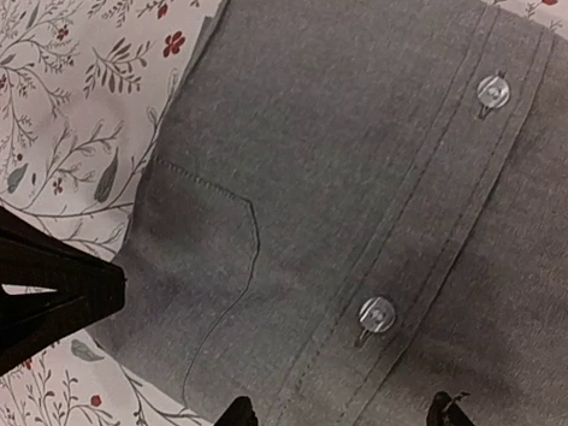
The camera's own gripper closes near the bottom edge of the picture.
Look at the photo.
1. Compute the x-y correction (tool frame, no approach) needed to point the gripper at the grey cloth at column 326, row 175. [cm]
left 0.4 cm, then up 3.2 cm
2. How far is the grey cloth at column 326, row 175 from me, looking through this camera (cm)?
about 15.3 cm
